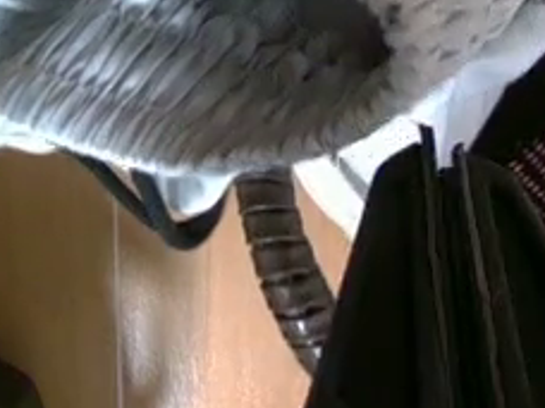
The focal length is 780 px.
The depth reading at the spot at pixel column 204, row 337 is 717 millimetres.
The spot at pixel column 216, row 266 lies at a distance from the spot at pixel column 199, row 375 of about 108 millimetres.
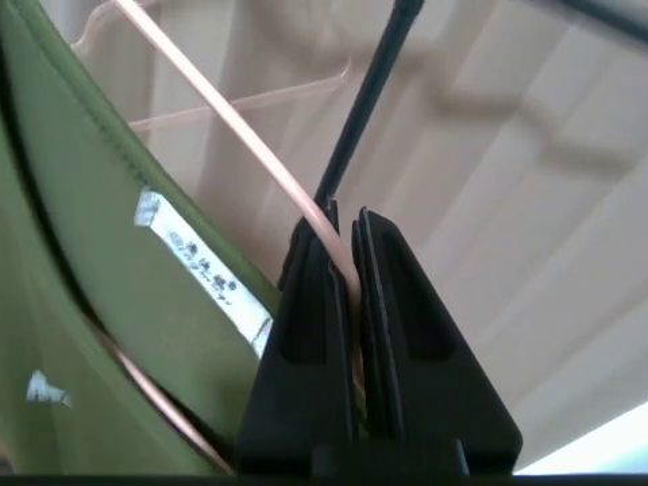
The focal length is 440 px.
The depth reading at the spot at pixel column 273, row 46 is 550 millimetres.
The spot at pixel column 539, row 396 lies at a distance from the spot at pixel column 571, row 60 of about 654 millimetres.
